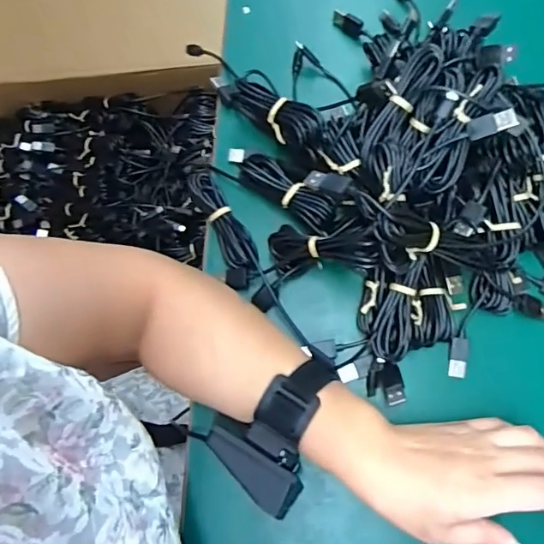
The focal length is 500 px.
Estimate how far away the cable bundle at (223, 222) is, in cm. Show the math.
Endpoints: (200, 167), (248, 288)
Real size ~ 10.5 cm
Size in pixels = sqrt((248 - 200)**2 + (288 - 167)**2) = 130 px
Depth = focal length * real size / size in pixels = 500 * 10.5 / 130 = 40.4 cm
